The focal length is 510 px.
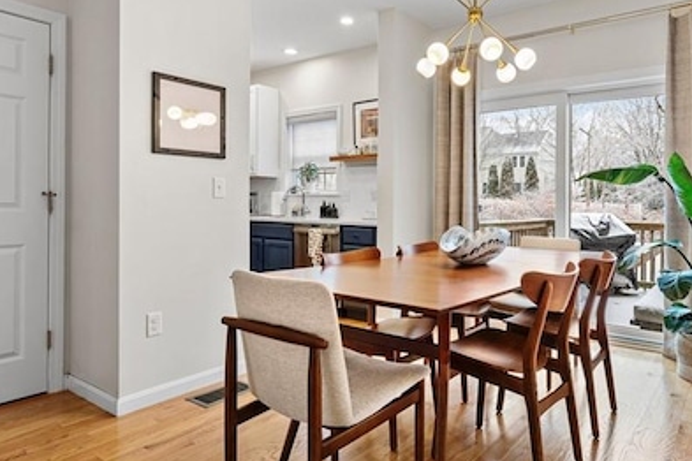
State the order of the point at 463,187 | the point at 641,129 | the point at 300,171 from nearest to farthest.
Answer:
the point at 641,129 < the point at 463,187 < the point at 300,171

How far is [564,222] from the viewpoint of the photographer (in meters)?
3.86

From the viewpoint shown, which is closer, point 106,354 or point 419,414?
point 419,414

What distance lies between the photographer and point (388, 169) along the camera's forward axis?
164 inches

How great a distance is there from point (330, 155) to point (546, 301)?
166 inches

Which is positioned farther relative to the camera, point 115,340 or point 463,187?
point 463,187

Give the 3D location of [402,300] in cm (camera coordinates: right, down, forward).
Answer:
(18, 21, 158)

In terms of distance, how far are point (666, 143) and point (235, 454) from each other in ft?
10.2

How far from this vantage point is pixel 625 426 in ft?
7.53

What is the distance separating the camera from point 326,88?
219 inches

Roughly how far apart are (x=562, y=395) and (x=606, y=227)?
91.7 inches

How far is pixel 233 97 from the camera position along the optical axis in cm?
311

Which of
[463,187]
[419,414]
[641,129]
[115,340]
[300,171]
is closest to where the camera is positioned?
[419,414]

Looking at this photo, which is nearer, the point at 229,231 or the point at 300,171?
the point at 229,231

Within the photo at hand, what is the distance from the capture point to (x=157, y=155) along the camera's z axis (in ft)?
9.11

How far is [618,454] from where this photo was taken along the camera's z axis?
81.3 inches

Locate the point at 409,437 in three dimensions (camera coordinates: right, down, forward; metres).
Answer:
(0.29, 0.90, 2.33)

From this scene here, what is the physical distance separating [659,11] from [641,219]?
147 cm

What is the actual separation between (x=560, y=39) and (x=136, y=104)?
3003 mm

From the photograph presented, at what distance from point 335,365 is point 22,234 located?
2195mm

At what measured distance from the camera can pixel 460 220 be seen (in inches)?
166

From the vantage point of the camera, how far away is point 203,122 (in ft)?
9.68

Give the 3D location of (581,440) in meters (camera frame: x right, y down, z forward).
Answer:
(1.03, 0.91, 2.21)
